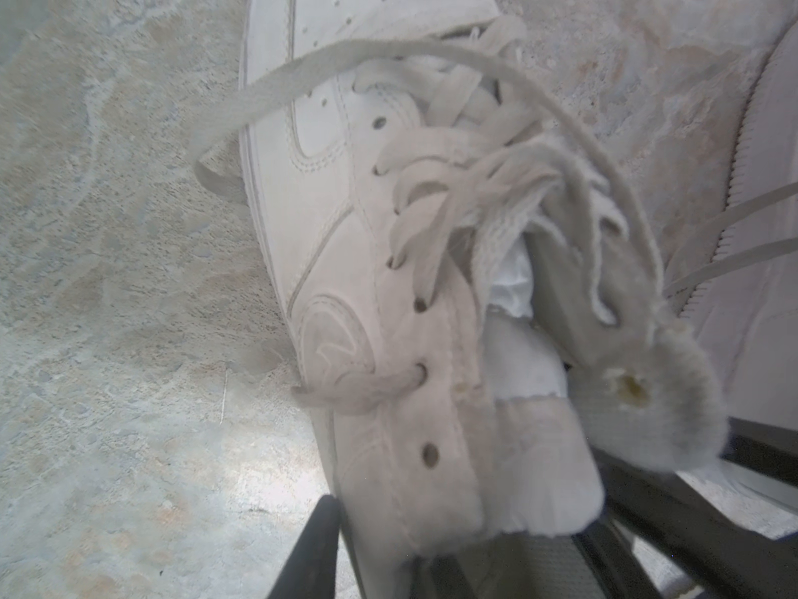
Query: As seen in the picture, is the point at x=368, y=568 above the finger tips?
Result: No.
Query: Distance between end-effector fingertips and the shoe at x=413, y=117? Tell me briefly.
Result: Roughly 10.7cm.
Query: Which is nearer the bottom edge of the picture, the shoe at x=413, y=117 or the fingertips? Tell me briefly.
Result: The fingertips are nearer the bottom of the picture than the shoe at x=413, y=117.
